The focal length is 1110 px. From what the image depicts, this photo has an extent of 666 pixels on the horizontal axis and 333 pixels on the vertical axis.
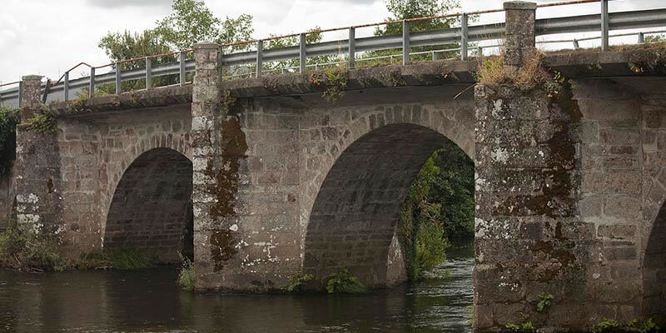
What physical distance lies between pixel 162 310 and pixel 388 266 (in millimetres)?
5151

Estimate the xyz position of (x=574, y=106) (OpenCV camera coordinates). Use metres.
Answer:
(3.27, -0.80, 15.05)

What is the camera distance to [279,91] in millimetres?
19766

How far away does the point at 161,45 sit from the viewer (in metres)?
40.5

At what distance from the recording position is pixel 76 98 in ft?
87.8

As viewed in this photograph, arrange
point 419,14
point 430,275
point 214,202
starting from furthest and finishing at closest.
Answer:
point 419,14, point 430,275, point 214,202

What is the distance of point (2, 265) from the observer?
27.3 meters

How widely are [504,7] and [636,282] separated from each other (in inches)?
162

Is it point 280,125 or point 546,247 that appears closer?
point 546,247

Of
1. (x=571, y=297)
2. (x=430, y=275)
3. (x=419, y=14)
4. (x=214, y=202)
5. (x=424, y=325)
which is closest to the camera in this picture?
(x=571, y=297)

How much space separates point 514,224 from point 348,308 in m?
5.08

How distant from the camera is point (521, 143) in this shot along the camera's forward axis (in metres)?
15.0

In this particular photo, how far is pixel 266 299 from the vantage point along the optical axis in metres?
20.1

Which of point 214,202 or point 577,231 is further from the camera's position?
point 214,202

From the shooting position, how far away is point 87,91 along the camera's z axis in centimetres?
2670

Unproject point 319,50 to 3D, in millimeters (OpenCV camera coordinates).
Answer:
(-241, -2034, 19516)

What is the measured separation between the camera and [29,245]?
26.7 m

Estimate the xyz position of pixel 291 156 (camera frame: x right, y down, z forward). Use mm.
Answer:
(-777, -180, 21000)

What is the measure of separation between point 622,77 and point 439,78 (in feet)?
10.1

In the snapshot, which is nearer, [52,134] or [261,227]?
[261,227]

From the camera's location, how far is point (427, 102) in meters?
18.3

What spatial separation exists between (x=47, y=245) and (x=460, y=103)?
13.0 m

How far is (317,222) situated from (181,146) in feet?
15.1
